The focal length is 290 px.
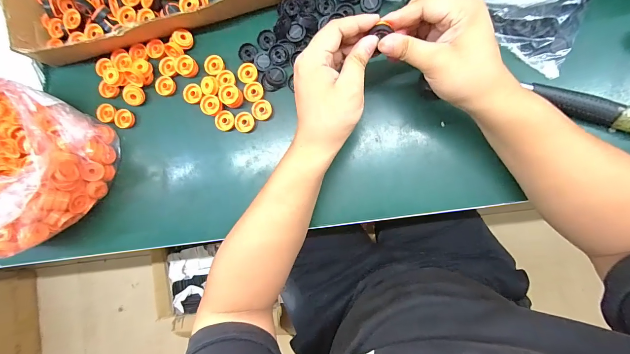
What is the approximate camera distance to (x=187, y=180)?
402 millimetres

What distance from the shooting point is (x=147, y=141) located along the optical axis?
413 mm

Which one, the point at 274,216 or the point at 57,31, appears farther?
the point at 57,31

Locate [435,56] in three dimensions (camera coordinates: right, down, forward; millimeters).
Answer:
(107, -106, 260)

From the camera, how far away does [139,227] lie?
437 millimetres

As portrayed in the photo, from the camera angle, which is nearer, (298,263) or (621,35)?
(621,35)

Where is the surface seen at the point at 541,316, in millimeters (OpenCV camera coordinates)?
(229, 141, 298)

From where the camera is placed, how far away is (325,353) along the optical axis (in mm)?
450

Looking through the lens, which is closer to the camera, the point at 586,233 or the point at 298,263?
the point at 586,233

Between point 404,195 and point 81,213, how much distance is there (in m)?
0.423

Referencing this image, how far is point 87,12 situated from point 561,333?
25.39 inches

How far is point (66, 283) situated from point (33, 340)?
340 mm

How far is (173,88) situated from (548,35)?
0.459m

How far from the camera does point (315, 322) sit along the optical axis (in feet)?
1.574

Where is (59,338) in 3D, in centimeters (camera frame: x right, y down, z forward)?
(-110.9, 70.0, 127.7)

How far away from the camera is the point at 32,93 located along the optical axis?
359 millimetres

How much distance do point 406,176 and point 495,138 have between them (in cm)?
10.3

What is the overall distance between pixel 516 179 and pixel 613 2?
227 mm

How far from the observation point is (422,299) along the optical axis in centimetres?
36.7

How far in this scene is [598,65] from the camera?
332 millimetres

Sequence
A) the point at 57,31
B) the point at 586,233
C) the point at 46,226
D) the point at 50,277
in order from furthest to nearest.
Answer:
the point at 50,277, the point at 57,31, the point at 46,226, the point at 586,233

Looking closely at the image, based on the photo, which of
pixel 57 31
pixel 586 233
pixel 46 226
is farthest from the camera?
pixel 57 31

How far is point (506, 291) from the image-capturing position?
46.2 centimetres
